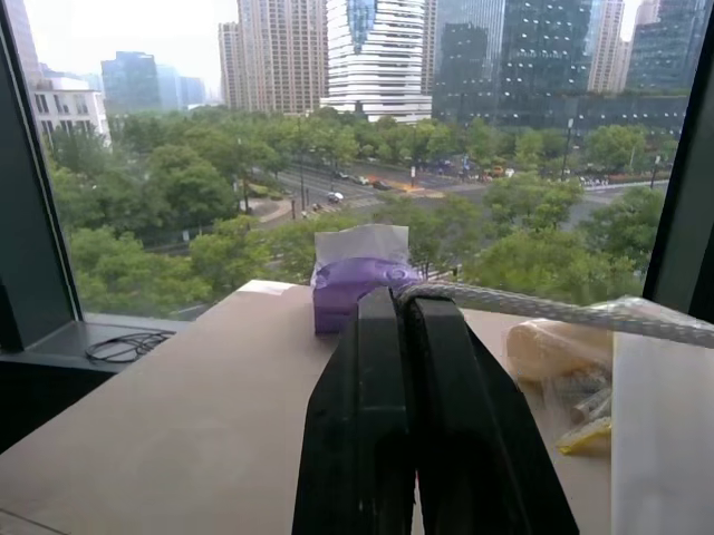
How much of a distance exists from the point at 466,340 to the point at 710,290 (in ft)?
2.411

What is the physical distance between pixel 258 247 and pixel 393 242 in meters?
0.523

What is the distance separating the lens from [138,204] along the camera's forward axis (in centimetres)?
100.7

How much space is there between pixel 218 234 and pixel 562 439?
85.3 centimetres

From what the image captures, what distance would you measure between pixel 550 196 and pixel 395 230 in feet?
1.512

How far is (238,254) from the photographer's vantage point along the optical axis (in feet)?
3.301

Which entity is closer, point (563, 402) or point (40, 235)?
point (563, 402)

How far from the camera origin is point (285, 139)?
91.1 centimetres

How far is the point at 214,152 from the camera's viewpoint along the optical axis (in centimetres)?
94.1

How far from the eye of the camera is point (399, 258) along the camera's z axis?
21.11 inches

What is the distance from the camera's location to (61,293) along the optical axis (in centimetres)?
106.3

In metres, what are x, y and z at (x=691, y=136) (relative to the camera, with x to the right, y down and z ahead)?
(0.542, -0.216, 0.699)

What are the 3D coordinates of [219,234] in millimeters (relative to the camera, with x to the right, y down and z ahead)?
(-311, -80, 1003)

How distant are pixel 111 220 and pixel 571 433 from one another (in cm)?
104.9

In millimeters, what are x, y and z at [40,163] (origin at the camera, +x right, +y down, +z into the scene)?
(-723, -245, 998)

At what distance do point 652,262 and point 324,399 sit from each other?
0.930 metres

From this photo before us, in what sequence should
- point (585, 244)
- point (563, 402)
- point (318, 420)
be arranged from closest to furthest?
point (318, 420) < point (563, 402) < point (585, 244)

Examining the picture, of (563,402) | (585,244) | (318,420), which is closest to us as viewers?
(318,420)

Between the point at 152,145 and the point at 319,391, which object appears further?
the point at 152,145

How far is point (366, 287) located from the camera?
507mm

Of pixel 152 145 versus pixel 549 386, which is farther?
pixel 152 145

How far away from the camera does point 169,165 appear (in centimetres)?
96.3

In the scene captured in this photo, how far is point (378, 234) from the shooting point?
53.7 centimetres
